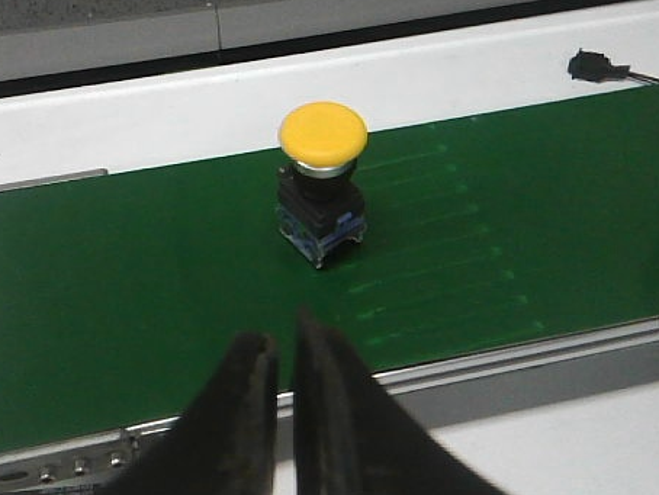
The distance between the lens and the spot at (51, 446) is 0.29 m.
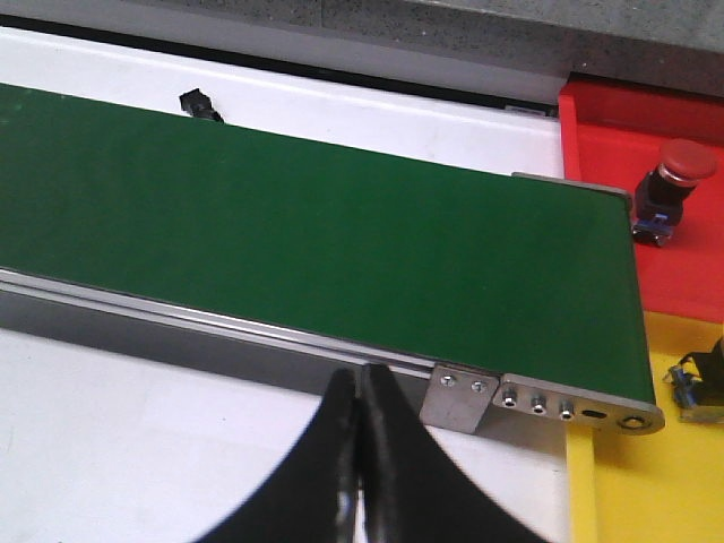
The distance between the lens and the spot at (440, 209) is 0.34 m.
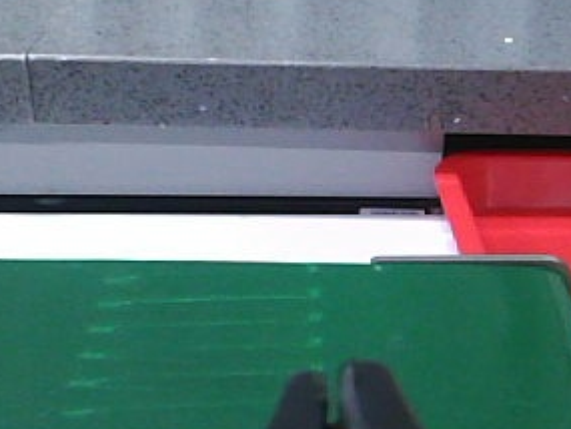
The distance between the lens and the spot at (103, 427) is 0.30 m.
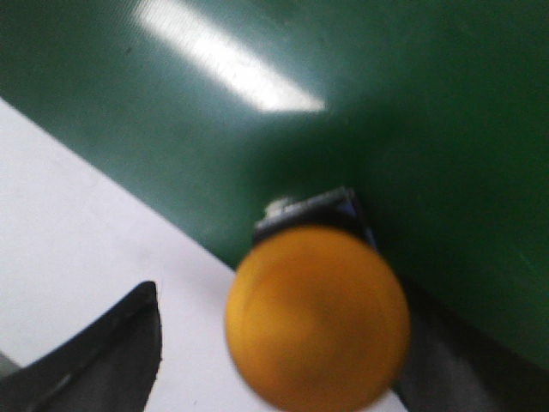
The distance between the lens and the spot at (365, 295) is 0.08 m.
